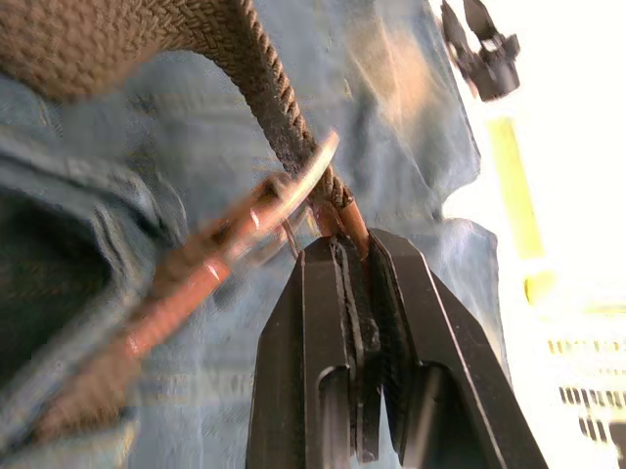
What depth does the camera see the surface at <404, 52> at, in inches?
15.0in

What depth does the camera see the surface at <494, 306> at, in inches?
16.2in

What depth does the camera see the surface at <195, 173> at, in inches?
6.8in

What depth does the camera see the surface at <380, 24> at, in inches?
13.6in

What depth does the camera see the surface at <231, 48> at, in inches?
4.3in

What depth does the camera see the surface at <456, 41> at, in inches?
20.5in

